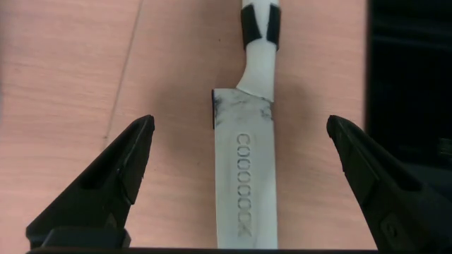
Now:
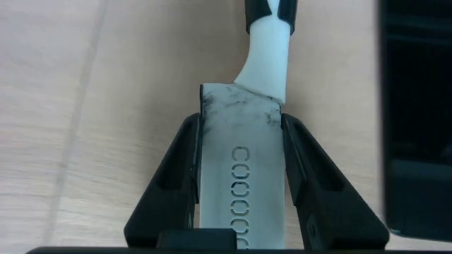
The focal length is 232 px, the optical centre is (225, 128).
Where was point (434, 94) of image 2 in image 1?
[412, 89]
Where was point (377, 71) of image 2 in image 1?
[364, 68]
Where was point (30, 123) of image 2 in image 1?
[80, 104]
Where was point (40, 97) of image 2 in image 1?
[87, 83]
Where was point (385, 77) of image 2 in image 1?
[370, 74]
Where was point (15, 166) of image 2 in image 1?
[68, 136]
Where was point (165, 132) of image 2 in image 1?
[185, 114]
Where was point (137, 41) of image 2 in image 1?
[164, 39]
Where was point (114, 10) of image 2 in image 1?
[145, 14]
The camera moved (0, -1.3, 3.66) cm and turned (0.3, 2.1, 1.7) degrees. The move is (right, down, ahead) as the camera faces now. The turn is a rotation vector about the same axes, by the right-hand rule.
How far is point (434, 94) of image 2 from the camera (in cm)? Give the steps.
Match in image 1: (412, 89)
Lens distortion: small
With the camera's turn undone = (412, 89) rotated by (-0.3, -2.1, -1.7) degrees = (397, 86)
Shift in x = 397 - 434 = -37 px
Pixels from centre = 397 - 225 = 172 px
Depth = (focal length × move right - pixels from centre × move ahead) / shift = (232 × 0 - 172 × 3.66) / (-37) = (0 - 629.52) / (-37) = -629.52 / (-37) = 17.0 cm
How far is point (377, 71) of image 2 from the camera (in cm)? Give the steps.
Match in image 1: (364, 68)
Lens distortion: small
With the camera's turn undone = (364, 68) rotated by (-0.3, -2.1, -1.7) degrees = (351, 67)
Shift in x = 351 - 377 = -26 px
Pixels from centre = 351 - 225 = 126 px
Depth = (focal length × move right - pixels from centre × move ahead) / shift = (232 × 0 - 126 × 3.66) / (-26) = (0 - 461.16) / (-26) = -461.16 / (-26) = 17.7 cm
